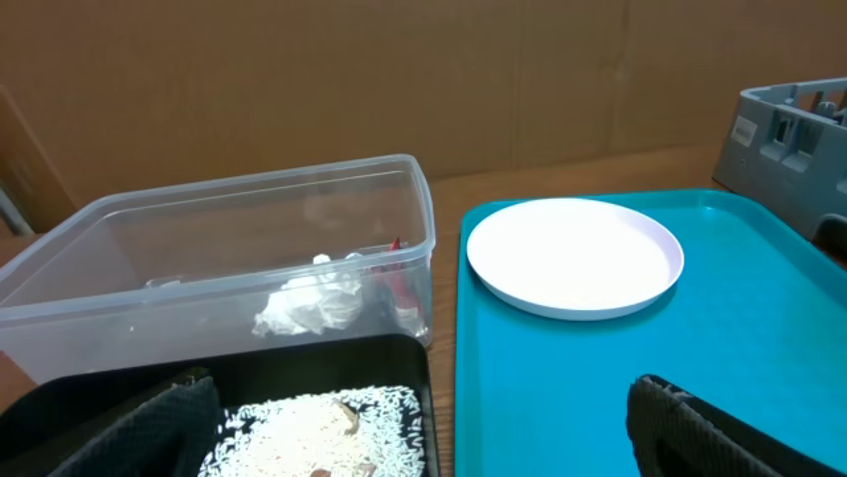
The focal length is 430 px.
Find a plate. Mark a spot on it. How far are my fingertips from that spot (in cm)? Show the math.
Where the fingertips would meet: at (420, 392), depth ~ 9.5 cm
Plate: at (572, 257), depth ~ 40.6 cm
Forward = object depth - fingertip depth = 40.6 - 9.5 = 31.1 cm
Right of the fingertips ~ 14.0 cm
Down from the fingertips ~ -1.7 cm
Total distance = sqrt(forward**2 + right**2 + down**2) = sqrt(31.1**2 + 14.0**2 + (-1.7)**2) = 34.1 cm
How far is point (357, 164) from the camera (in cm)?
41.8
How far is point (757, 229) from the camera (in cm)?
41.3
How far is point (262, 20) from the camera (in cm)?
50.0
